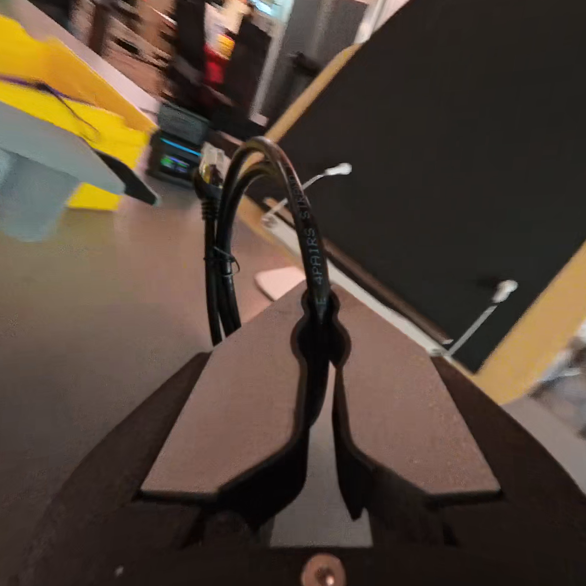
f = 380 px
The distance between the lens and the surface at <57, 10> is 205.5 centimeters.
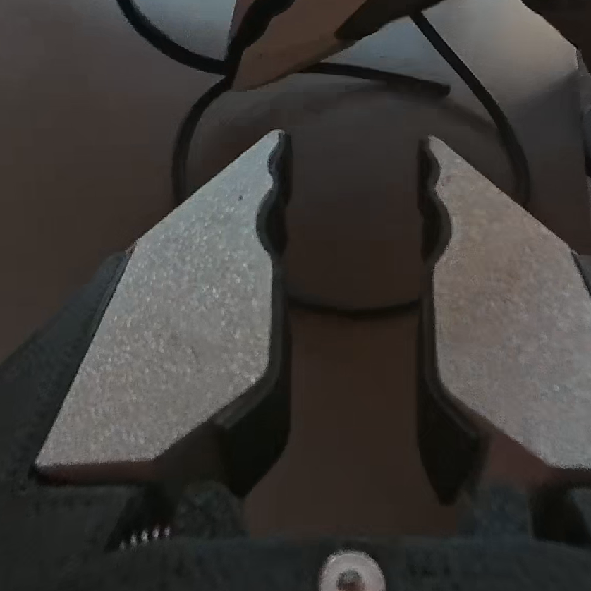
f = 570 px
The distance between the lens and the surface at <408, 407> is 20.2 centimeters.
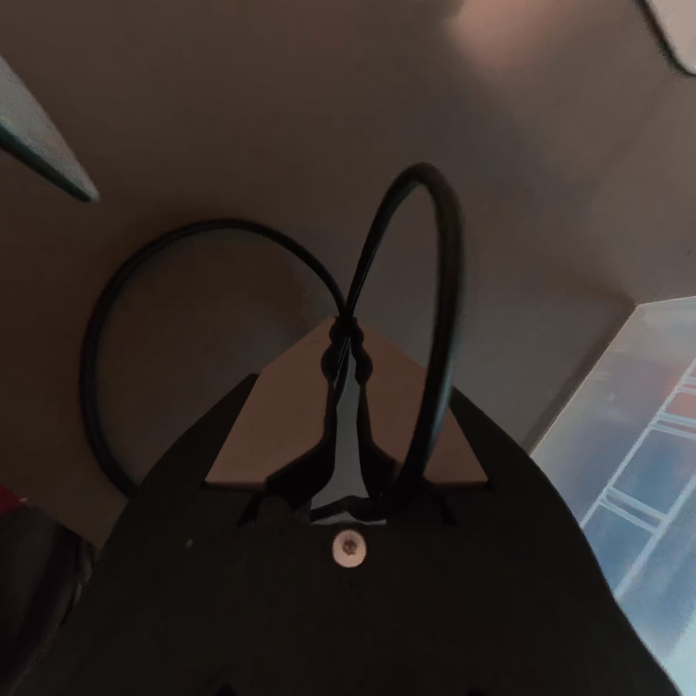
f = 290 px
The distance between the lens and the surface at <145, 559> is 5.2 centimeters.
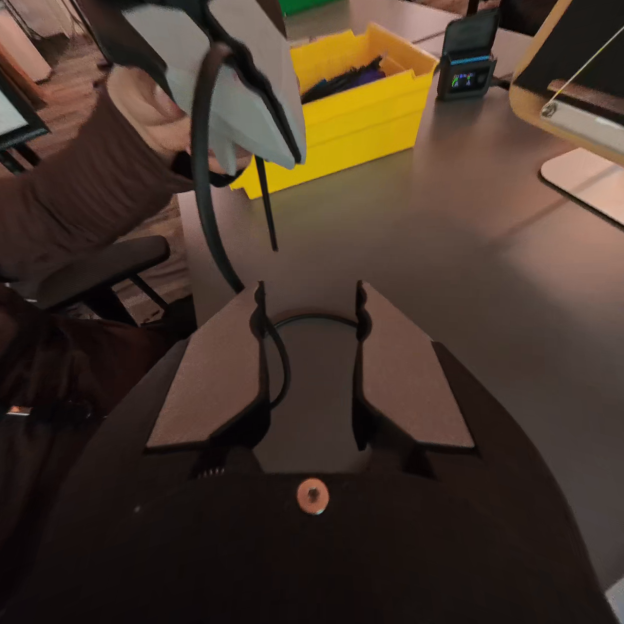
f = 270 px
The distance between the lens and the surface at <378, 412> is 6.9 centimeters.
